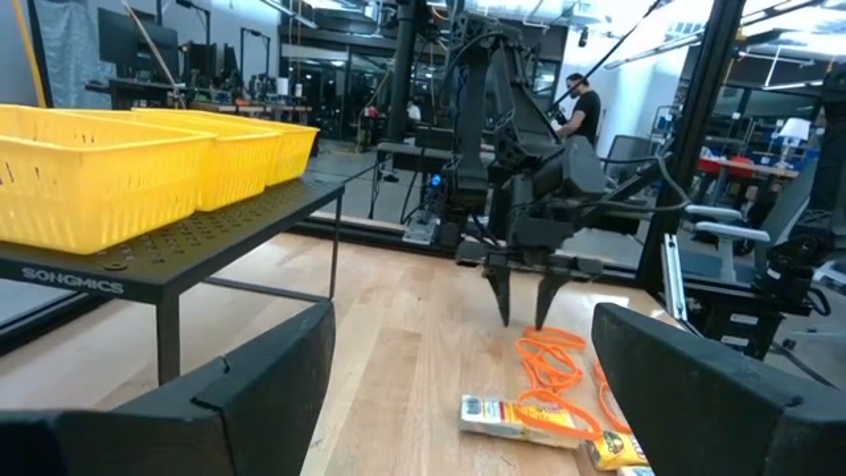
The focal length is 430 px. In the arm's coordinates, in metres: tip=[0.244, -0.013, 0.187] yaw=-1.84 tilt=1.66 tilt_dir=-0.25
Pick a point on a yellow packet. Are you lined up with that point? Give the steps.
Yellow packet: pixel (615, 451)
Where the gripper would land if lowered vertically: below the image
Gap right in the image ≈ 0.160 m
Gap up in the image ≈ 0.176 m
Image right, in the arm's axes = (cos(yaw), sin(yaw)) = (cos(-1.84), sin(-1.84)) = (-0.266, -0.964)
Image up, in the arm's axes = (-sin(yaw), cos(yaw)) = (0.964, -0.266)
Move = gap right · image right + gap up · image up = 0.160 · (-0.266, -0.964) + 0.176 · (0.964, -0.266) = (0.127, -0.201) m
New position = tip + move = (0.244, -0.013) + (0.127, -0.201) = (0.371, -0.214) m
Length of the move = √(0.127² + (-0.201)²) = 0.238 m
Lined up (within 0.02 m)? 0.238 ≥ 0.02, so no
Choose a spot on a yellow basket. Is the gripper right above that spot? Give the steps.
Yellow basket: pixel (98, 173)
Where the gripper would land if lowered vertically: below the image
Gap right in the image ≈ -0.167 m
Gap up in the image ≈ 0.098 m
Image right, in the arm's axes = (cos(yaw), sin(yaw)) = (cos(-1.84), sin(-1.84)) = (-0.266, -0.964)
Image up, in the arm's axes = (-sin(yaw), cos(yaw)) = (0.964, -0.266)
Move = gap right · image right + gap up · image up = -0.167 · (-0.266, -0.964) + 0.098 · (0.964, -0.266) = (0.139, 0.135) m
New position = tip + move = (0.244, -0.013) + (0.139, 0.135) = (0.383, 0.122) m
Length of the move = √(0.139² + 0.135²) = 0.194 m
Lined up (within 0.02 m)? 0.194 ≥ 0.02, so no
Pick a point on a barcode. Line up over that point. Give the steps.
Barcode: pixel (473, 403)
Where the gripper would land if lowered vertically: below the image
Gap right in the image ≈ 0.052 m
Gap up in the image ≈ 0.214 m
Image right, in the arm's axes = (cos(yaw), sin(yaw)) = (cos(-1.84), sin(-1.84)) = (-0.266, -0.964)
Image up, in the arm's axes = (-sin(yaw), cos(yaw)) = (0.964, -0.266)
Move = gap right · image right + gap up · image up = 0.052 · (-0.266, -0.964) + 0.214 · (0.964, -0.266) = (0.192, -0.107) m
New position = tip + move = (0.244, -0.013) + (0.192, -0.107) = (0.436, -0.120) m
Length of the move = √(0.192² + (-0.107)²) = 0.220 m
Already lined up (within 0.02 m)? 0.220 ≥ 0.02, so no
